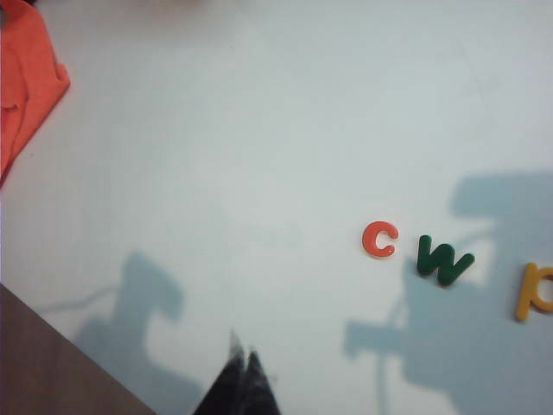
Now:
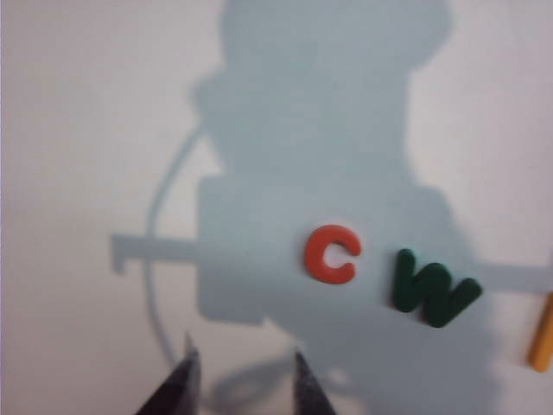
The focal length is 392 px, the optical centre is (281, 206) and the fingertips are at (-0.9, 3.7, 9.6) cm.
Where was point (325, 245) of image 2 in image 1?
[376, 233]
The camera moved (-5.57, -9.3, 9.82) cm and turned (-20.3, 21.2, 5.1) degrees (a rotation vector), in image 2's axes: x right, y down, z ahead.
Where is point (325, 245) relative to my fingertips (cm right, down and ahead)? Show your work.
Match in image 1: (376, 233)
Lens distortion: small
Without the rotation = (376, 233) rotated by (20.3, -21.2, -5.1) degrees = (224, 88)
Disparity in y = 88 − 245 = -157 px
Pixels from centre = 88 − 206 = -118 px
Depth = (focal length × move down − pixels from centre × move ahead) ÷ disparity = (392 × (-9.3) − (-118) × 9.82) ÷ (-157) = (-3645.6 − (-1158.76)) ÷ (-157) = -2486.84 ÷ (-157) = 15.8 cm
Right of the camera = (x − centre x) × depth ÷ focal length = (325 − 281) × 15.8 ÷ 392 = 1.8 cm
Down from the camera = (y − centre y) × depth ÷ focal length = (245 − 206) × 15.8 ÷ 392 = 1.6 cm
Offset = (right, down, depth) − fingertips = (1.8, 1.6, 15.8) − (-0.9, 3.7, 9.6) = (2.7, -2.1, 6.2) cm
Between the fingers? no
